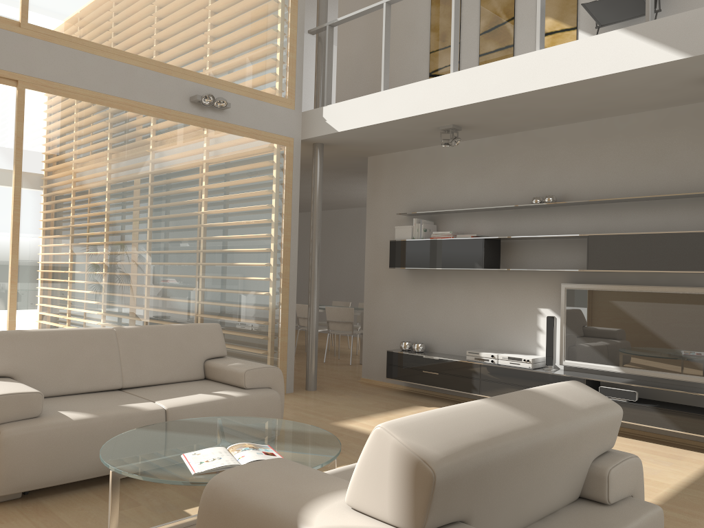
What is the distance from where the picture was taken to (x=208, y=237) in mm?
5744

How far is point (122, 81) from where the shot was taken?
5.14 metres

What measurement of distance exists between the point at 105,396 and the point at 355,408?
8.25 feet

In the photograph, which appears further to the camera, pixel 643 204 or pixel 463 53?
pixel 463 53

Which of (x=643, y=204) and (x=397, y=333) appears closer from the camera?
(x=643, y=204)

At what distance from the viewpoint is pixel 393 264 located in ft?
21.7

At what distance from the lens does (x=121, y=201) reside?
5.14 meters

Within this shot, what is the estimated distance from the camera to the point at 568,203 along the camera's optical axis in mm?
5370

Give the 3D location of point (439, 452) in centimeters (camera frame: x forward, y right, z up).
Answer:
(162, 23, -50)

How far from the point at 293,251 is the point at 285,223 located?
12.7 inches

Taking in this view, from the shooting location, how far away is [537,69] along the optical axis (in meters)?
4.61

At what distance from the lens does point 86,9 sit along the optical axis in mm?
4931

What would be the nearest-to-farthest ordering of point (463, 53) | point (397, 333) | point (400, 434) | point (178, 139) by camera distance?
point (400, 434)
point (178, 139)
point (463, 53)
point (397, 333)

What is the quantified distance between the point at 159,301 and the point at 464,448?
13.9ft

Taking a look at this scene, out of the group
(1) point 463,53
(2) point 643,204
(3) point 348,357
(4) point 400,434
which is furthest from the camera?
(3) point 348,357

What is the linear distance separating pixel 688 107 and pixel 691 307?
1.60 meters

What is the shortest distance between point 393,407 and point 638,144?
126 inches

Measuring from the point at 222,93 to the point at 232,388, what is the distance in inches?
117

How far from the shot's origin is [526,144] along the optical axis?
5.88m

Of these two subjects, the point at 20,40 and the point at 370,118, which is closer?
the point at 20,40

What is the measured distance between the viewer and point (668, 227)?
195 inches

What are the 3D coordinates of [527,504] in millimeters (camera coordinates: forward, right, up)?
(1969, 567, -776)

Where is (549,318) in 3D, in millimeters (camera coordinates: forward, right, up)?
(5498, 1783, -493)
